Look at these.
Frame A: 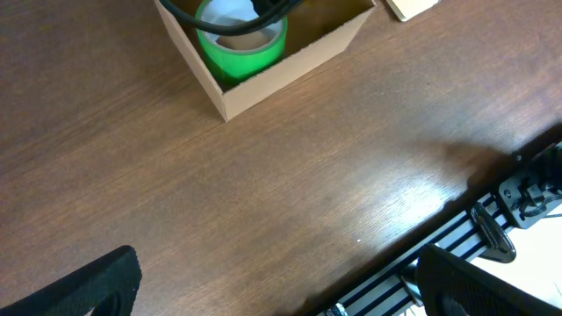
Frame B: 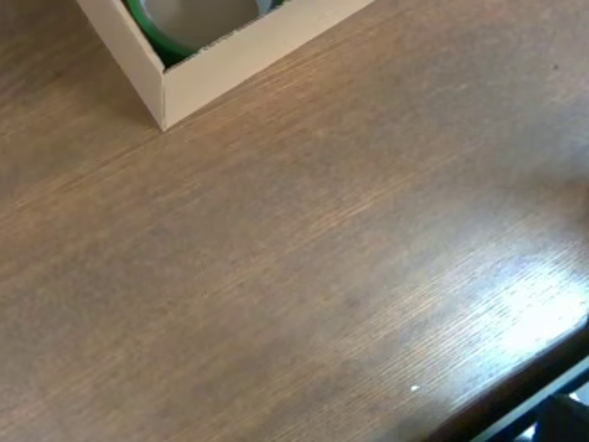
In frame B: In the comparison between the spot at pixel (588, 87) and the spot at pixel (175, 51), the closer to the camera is the spot at pixel (175, 51).
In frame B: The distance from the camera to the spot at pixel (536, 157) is 41.2 cm.
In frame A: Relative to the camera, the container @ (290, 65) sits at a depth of 30.9 cm.
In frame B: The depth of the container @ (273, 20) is 29.2 cm.
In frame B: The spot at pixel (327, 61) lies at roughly 38.9 cm from the camera.
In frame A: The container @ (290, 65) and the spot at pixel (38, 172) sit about 31.5 cm from each other.
